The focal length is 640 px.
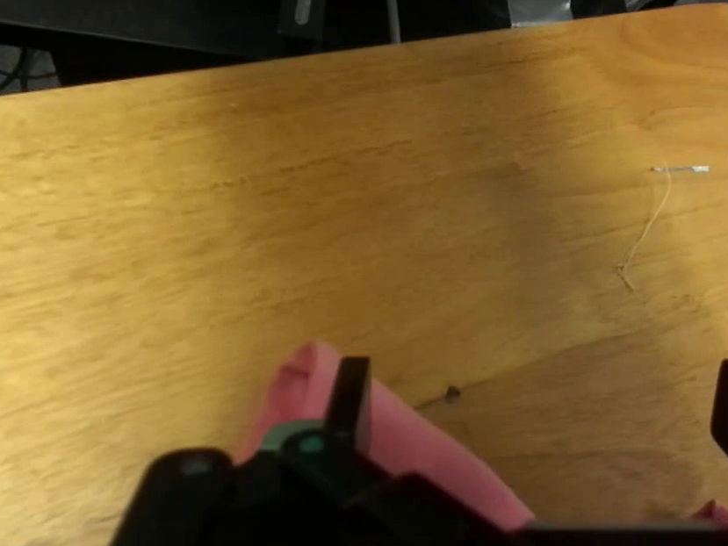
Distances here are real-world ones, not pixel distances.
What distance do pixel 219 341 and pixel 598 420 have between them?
126 millimetres

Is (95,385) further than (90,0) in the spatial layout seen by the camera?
No

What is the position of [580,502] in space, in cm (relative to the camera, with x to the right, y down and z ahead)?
(6.8, 7.3, 19.6)

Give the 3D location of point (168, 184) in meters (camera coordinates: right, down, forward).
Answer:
(-0.065, -0.029, 0.223)

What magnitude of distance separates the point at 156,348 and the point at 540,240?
0.138m

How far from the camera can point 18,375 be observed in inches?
7.46

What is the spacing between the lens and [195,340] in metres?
0.202

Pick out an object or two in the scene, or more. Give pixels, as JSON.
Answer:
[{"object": "thread", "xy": [659, 211]}]

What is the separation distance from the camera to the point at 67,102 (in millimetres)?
230

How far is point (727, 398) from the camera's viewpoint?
146 millimetres

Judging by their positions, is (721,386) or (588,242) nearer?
(721,386)

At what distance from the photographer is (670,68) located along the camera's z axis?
0.948 ft

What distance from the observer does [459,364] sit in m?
0.210

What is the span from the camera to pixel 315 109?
0.246 m

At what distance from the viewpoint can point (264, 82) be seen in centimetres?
24.7

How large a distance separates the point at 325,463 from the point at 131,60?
0.269m

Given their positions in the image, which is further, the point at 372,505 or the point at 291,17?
the point at 291,17
